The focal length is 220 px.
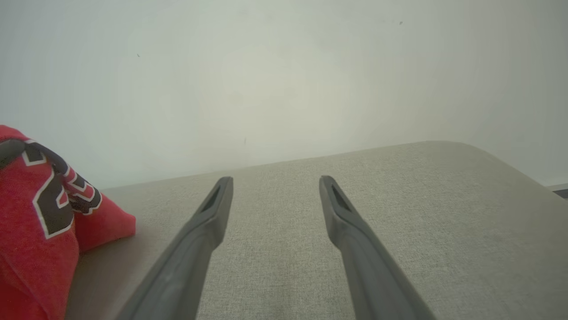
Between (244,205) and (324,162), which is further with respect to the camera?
(324,162)

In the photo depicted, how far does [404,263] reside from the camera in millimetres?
197

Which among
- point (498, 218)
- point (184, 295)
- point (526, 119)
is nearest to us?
point (184, 295)

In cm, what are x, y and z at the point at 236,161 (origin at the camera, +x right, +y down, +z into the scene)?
(-12.2, 0.4, 58.8)

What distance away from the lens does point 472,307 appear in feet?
0.523

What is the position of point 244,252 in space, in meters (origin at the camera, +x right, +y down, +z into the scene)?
(-0.041, 0.100, 0.236)

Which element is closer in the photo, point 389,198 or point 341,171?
point 389,198

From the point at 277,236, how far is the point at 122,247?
20.0 centimetres

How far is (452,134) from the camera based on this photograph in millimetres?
519

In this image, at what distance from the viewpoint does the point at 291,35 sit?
446 mm

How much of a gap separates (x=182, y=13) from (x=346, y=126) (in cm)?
42.8

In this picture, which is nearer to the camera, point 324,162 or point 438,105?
point 324,162

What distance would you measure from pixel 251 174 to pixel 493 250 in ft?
1.070

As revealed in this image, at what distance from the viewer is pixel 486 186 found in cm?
27.2

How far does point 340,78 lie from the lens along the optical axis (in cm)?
47.8

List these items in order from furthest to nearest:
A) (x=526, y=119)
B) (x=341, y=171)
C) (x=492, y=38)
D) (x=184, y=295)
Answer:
(x=526, y=119), (x=492, y=38), (x=341, y=171), (x=184, y=295)

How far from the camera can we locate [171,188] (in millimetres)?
401

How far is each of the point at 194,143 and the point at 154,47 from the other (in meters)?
0.231

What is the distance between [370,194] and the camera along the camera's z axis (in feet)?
0.941

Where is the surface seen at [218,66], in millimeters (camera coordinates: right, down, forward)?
(-142, -205, 482)

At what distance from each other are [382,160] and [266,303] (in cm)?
27.8

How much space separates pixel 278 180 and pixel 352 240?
28.4 cm

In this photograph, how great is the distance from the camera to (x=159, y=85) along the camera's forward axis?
1.661ft
